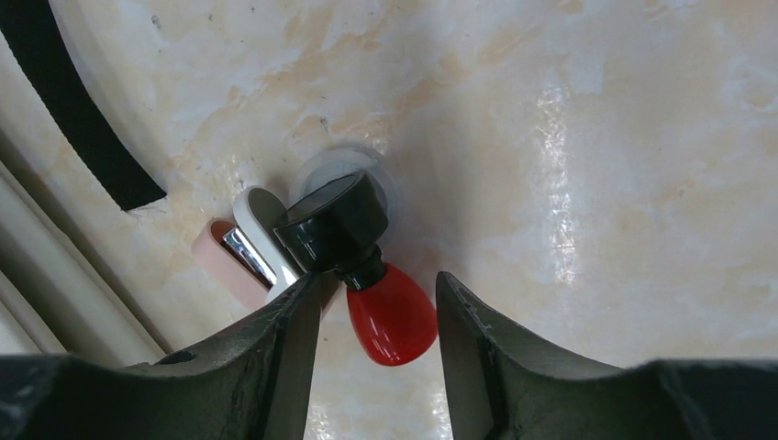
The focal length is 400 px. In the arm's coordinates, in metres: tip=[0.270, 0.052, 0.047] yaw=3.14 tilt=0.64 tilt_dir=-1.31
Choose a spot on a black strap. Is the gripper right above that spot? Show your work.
Black strap: pixel (27, 23)
Going straight down, the gripper lands at: (382, 270)
Error right in the image ≈ -0.159 m
Error up in the image ≈ 0.097 m
Image right, in the arm's axes = (cos(yaw), sin(yaw)) = (cos(3.14), sin(3.14)) = (-1.000, 0.002)
Image up, in the arm's axes = (-sin(yaw), cos(yaw)) = (-0.002, -1.000)
Move = error right × image right + error up × image up = -0.159 × (-1.000, 0.002) + 0.097 × (-0.002, -1.000) = (0.159, -0.097) m
New position = tip + move = (0.270, 0.052) + (0.159, -0.097) = (0.429, -0.045) m
Distance to move = √(0.159² + (-0.097)²) = 0.186 m
Lined up (within 0.02 m)? 0.186 ≥ 0.02, so no
